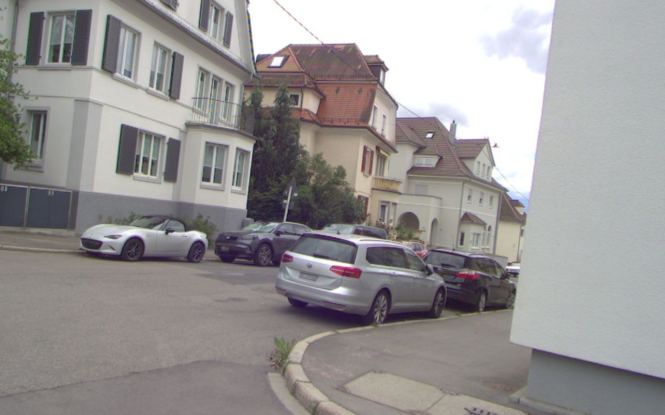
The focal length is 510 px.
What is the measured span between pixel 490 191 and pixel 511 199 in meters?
20.6

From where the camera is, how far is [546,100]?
15.8 feet

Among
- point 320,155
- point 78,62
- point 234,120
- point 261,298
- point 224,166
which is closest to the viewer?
point 261,298

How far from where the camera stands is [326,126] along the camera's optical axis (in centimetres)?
3415

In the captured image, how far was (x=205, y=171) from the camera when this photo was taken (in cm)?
2569

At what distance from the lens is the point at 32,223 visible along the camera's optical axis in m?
14.9

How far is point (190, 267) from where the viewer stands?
517 inches

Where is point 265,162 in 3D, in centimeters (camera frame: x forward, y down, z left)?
(2957, -254, 394)

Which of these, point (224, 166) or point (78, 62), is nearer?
point (78, 62)

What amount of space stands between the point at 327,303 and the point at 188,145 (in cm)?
1531

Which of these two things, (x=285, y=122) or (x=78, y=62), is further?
(x=285, y=122)

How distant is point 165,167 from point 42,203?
5.84 m

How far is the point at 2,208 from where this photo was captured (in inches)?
558

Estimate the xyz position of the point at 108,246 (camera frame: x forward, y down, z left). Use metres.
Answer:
(12.24, 0.95, 5.54)

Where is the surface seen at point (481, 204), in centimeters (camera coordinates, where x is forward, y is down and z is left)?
(5778, -31, -1624)

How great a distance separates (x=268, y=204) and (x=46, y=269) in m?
19.3

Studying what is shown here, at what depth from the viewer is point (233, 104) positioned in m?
24.9

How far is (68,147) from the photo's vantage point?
53.8 feet

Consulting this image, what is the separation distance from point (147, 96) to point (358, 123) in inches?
687

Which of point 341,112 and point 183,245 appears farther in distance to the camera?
point 341,112

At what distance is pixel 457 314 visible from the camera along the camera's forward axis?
1242cm

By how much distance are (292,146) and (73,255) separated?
18.3 meters

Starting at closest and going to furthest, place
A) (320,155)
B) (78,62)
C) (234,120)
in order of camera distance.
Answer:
1. (78,62)
2. (234,120)
3. (320,155)
